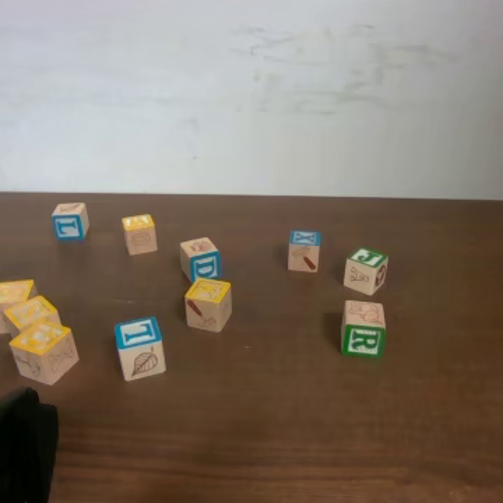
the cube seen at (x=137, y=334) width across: 2.9 cm.
